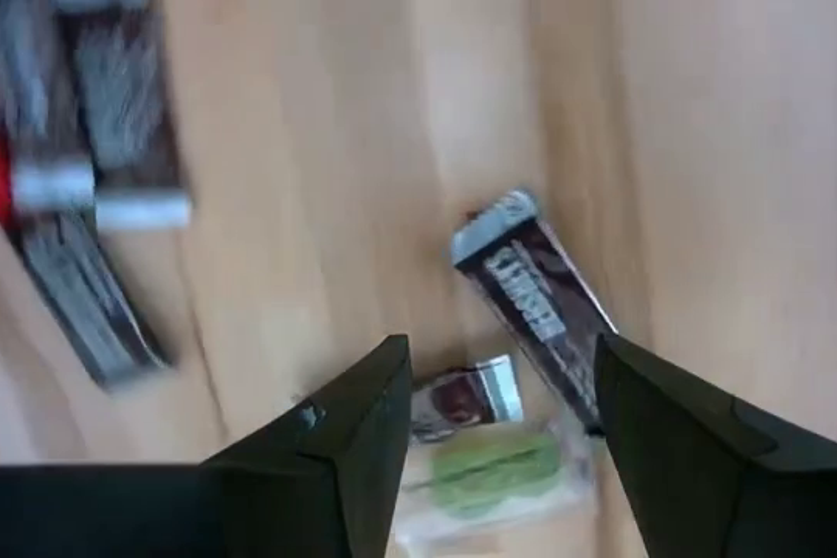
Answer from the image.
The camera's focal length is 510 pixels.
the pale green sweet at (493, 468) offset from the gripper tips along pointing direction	3.8 cm.
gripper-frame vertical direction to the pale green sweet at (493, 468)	Down.
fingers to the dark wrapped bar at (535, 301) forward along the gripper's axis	4.3 cm.
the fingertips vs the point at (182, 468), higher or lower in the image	Higher.
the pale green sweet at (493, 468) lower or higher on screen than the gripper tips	Lower.
